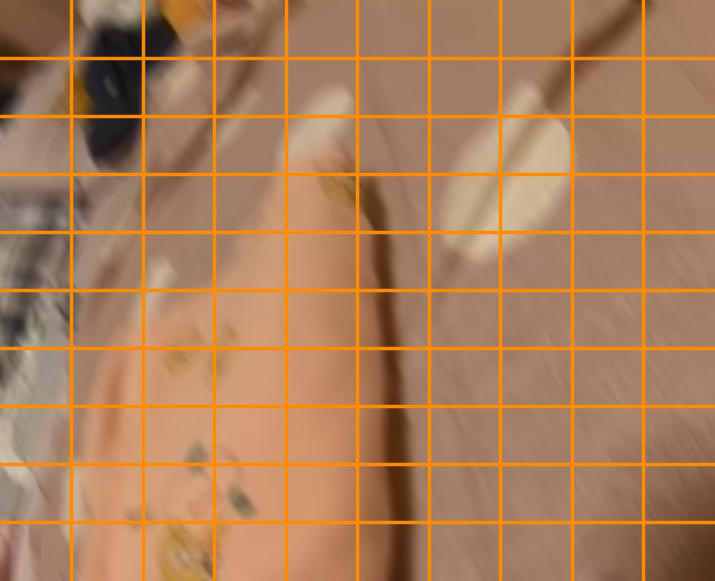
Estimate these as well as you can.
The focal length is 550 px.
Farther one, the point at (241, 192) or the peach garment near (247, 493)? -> The point at (241, 192)
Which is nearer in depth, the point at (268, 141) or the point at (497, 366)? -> The point at (497, 366)
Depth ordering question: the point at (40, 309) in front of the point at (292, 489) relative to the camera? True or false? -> False
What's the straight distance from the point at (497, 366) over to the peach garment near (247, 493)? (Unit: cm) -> 7.5cm
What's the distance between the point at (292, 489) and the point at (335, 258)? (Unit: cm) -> 7.9cm
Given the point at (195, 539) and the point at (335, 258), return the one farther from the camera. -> The point at (335, 258)
